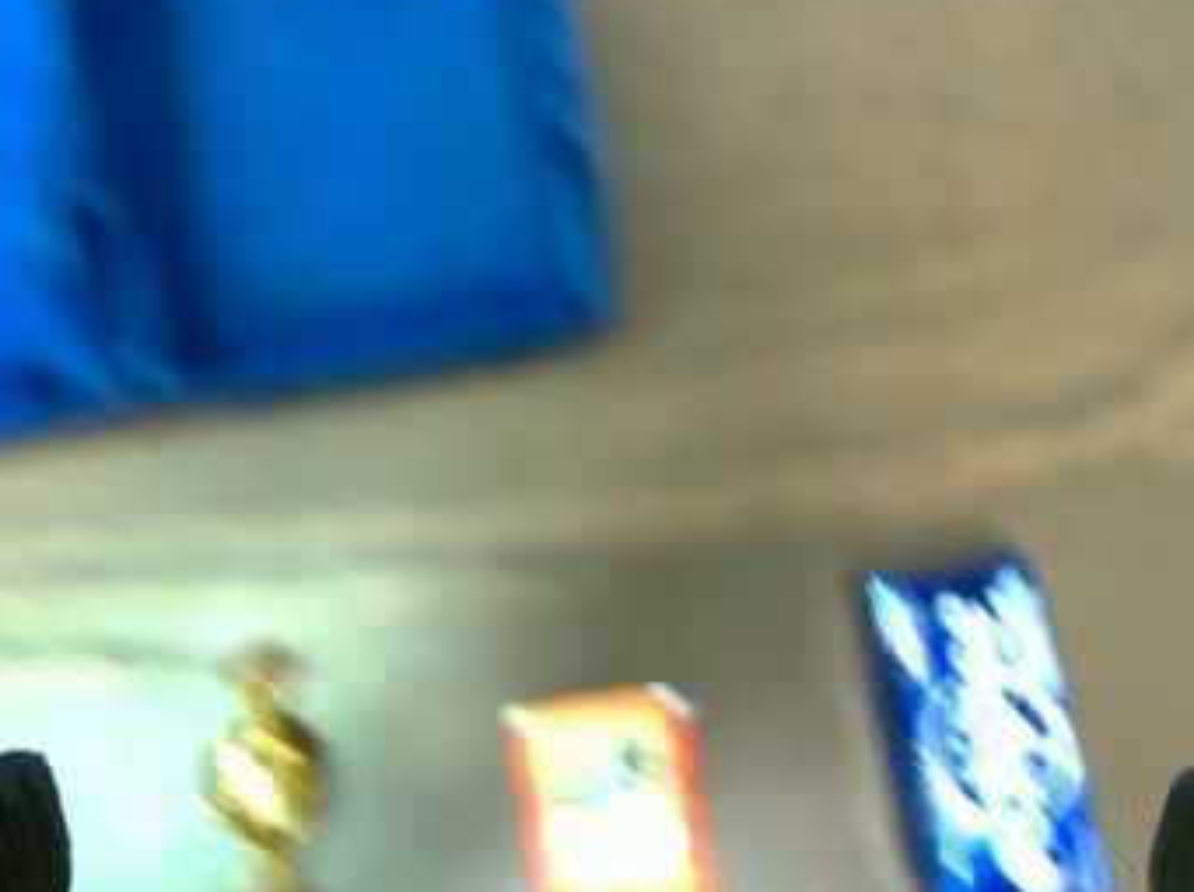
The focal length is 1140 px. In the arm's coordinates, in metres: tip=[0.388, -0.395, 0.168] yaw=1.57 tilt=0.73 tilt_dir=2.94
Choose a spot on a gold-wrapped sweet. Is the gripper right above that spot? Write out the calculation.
Gold-wrapped sweet: at (264, 795)
Spot straight below the gripper: (499, 754)
Gap right in the image ≈ -0.051 m
Gap up in the image ≈ -0.010 m
Image right, in the arm's axes = (cos(yaw), sin(yaw)) = (cos(1.57), sin(1.57)) = (0.001, 1.000)
Image up, in the arm's axes = (-sin(yaw), cos(yaw)) = (-1.000, 0.001)
Move = gap right × image right + gap up × image up = -0.051 × (0.001, 1.000) + (-0.010) × (-1.000, 0.001) = (0.010, -0.051) m
Target = tip + move = (0.388, -0.395) + (0.010, -0.051) = (0.398, -0.446) m
Length of the move = √(0.010² + (-0.051)²) = 0.052 m
Lined up (within 0.02 m)? 0.052 ≥ 0.02, so no
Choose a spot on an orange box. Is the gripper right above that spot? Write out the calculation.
Orange box: at (618, 816)
Spot straight below the gripper: (499, 754)
Gap right in the image ≈ 0.025 m
Gap up in the image ≈ -0.012 m
Image right, in the arm's axes = (cos(yaw), sin(yaw)) = (cos(1.57), sin(1.57)) = (0.001, 1.000)
Image up, in the arm's axes = (-sin(yaw), cos(yaw)) = (-1.000, 0.001)
Move = gap right × image right + gap up × image up = 0.025 × (0.001, 1.000) + (-0.012) × (-1.000, 0.001) = (0.012, 0.025) m
Target = tip + move = (0.388, -0.395) + (0.012, 0.025) = (0.400, -0.370) m
Length of the move = √(0.012² + 0.025²) = 0.028 m
Lined up (within 0.02 m)? 0.028 ≥ 0.02, so no
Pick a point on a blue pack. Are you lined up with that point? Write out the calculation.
Blue pack: at (989, 739)
Spot straight below the gripper: (499, 754)
Gap right in the image ≈ 0.105 m
Gap up in the image ≈ 0.006 m
Image right, in the arm's axes = (cos(yaw), sin(yaw)) = (cos(1.57), sin(1.57)) = (0.001, 1.000)
Image up, in the arm's axes = (-sin(yaw), cos(yaw)) = (-1.000, 0.001)
Move = gap right × image right + gap up × image up = 0.105 × (0.001, 1.000) + 0.006 × (-1.000, 0.001) = (-0.006, 0.105) m
Target = tip + move = (0.388, -0.395) + (-0.006, 0.105) = (0.382, -0.290) m
Length of the move = √((-0.006)² + 0.105²) = 0.105 m
Lined up (within 0.02 m)? 0.105 ≥ 0.02, so no
